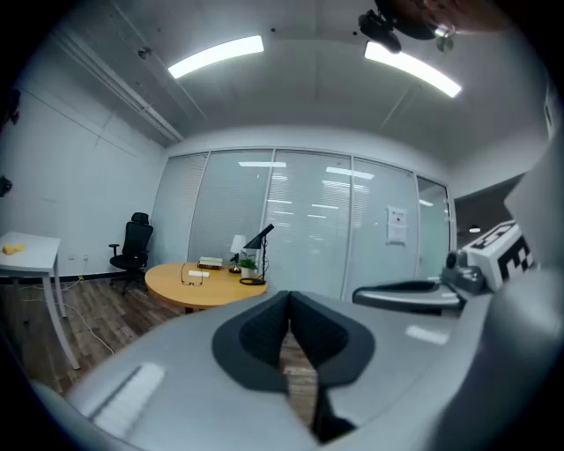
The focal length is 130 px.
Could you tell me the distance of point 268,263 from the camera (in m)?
1.59

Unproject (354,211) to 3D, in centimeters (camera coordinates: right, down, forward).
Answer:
(90.9, -16.9, 157.9)

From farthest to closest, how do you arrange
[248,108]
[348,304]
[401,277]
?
[248,108]
[401,277]
[348,304]

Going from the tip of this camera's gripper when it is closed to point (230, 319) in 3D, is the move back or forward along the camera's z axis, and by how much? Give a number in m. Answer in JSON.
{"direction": "back", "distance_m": 0.052}

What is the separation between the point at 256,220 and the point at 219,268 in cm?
72.9

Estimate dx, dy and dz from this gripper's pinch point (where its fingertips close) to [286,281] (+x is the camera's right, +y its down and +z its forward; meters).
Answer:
(0.031, 0.638, 1.439)

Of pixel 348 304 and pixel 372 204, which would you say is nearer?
pixel 348 304

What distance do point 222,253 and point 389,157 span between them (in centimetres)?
286.1

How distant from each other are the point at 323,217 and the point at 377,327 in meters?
1.64

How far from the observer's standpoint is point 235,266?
51.33 inches

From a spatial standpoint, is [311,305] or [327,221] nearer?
[311,305]

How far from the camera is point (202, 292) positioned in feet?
2.28

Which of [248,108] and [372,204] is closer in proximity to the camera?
[372,204]

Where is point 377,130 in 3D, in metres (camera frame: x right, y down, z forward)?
(1.582, -1.593, 1.678)

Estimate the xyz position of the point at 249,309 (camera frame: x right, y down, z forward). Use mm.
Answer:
(-21, 52, 73)

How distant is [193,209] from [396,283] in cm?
229.8

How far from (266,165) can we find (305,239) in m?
1.16

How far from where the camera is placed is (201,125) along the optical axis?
2.04 metres

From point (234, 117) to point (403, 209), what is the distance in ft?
10.41

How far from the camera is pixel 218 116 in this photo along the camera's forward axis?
2024 millimetres

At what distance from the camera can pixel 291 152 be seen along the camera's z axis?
5.807 feet

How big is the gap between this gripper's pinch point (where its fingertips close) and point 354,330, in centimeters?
6.9

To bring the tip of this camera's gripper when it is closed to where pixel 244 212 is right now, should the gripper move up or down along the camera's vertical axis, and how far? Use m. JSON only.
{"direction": "up", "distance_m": 0.217}

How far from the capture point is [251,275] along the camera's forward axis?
120.0 centimetres

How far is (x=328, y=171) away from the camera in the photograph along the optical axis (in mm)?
1682

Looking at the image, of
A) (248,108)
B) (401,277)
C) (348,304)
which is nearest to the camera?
(348,304)

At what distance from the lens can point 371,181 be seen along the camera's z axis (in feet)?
5.26
